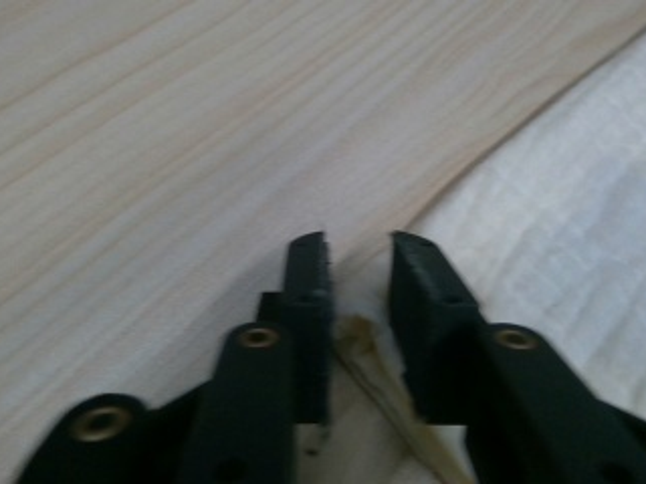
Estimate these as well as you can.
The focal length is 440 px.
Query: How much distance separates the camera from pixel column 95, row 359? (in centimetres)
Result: 11
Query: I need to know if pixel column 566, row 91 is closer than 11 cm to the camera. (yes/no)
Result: No
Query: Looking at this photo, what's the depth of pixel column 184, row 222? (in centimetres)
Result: 12
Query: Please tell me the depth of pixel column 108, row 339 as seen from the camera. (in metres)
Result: 0.11
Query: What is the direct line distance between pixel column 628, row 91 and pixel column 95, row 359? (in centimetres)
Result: 18
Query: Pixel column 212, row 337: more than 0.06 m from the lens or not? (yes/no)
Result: Yes
